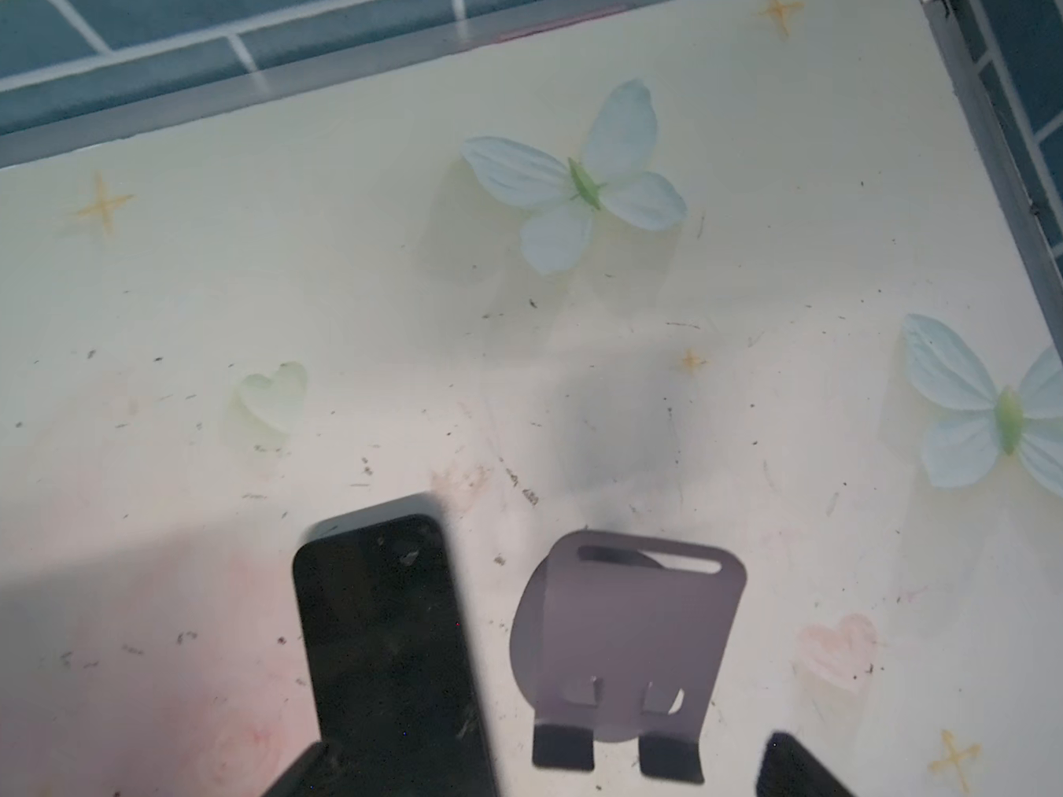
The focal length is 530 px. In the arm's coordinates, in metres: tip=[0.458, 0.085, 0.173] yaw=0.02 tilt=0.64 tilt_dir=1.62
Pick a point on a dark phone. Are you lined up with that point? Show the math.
Dark phone: at (385, 647)
Where the gripper would land if lowered straight down: (542, 668)
Offset right in the picture ≈ -0.072 m
Offset up in the picture ≈ -0.004 m
Picture right, in the arm's axes = (cos(yaw), sin(yaw)) = (cos(0.02), sin(0.02)) = (1.000, 0.020)
Picture up, in the arm's axes = (-sin(yaw), cos(yaw)) = (-0.020, 1.000)
Move = offset right · picture right + offset up · picture up = -0.072 · (1.000, 0.020) + (-0.004) · (-0.020, 1.000) = (-0.072, -0.005) m
New position = tip + move = (0.458, 0.085) + (-0.072, -0.005) = (0.386, 0.080) m
Distance to move = √((-0.072)² + (-0.005)²) = 0.072 m
Lined up (within 0.02 m)? 0.072 ≥ 0.02, so no
